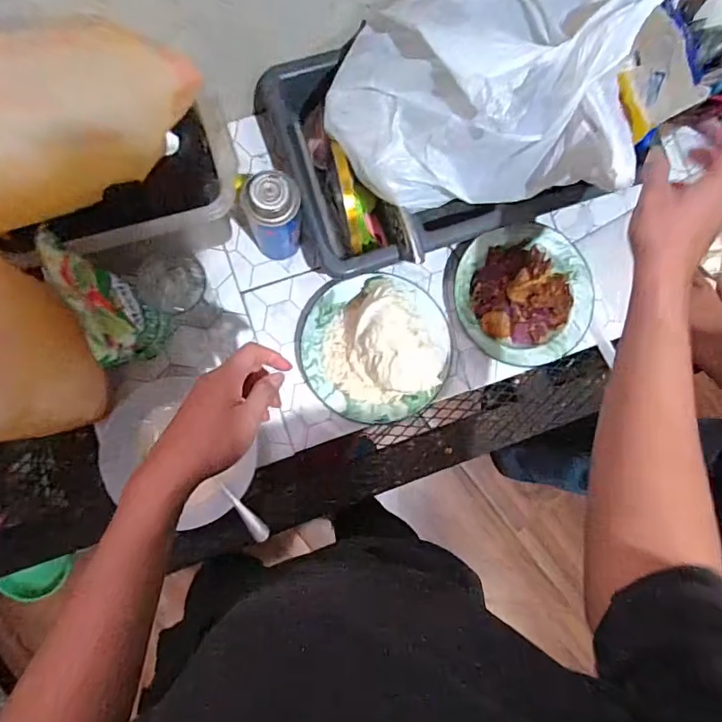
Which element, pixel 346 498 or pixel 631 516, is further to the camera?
pixel 346 498

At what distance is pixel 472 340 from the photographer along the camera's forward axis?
726 millimetres

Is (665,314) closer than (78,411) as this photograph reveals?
Yes

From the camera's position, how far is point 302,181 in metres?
0.648

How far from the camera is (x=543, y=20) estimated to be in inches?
21.08

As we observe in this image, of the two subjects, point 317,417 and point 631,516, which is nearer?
point 631,516

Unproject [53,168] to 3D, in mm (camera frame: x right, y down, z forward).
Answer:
(-307, -192, 499)

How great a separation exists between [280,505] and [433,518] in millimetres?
887

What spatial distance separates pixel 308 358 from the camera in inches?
28.08

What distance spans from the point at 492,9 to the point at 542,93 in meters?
0.140

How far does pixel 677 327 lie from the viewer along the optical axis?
16.45 inches

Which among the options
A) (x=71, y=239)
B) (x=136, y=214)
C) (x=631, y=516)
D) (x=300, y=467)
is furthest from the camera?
(x=300, y=467)

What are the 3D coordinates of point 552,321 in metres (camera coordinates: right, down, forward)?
(0.291, -0.060, 0.760)

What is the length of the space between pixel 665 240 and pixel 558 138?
7.10 inches

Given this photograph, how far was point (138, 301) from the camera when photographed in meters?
0.602

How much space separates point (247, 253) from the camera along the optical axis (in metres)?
0.737

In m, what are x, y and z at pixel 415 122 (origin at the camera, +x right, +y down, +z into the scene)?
(0.064, -0.274, 0.579)

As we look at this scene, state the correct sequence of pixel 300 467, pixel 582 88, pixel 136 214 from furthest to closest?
pixel 300 467 → pixel 136 214 → pixel 582 88

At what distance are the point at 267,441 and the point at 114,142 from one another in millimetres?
415

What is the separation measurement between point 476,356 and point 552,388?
5.32 inches

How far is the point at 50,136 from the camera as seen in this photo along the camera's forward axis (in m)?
0.484

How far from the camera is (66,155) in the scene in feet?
1.656

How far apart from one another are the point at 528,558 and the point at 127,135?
1385 mm
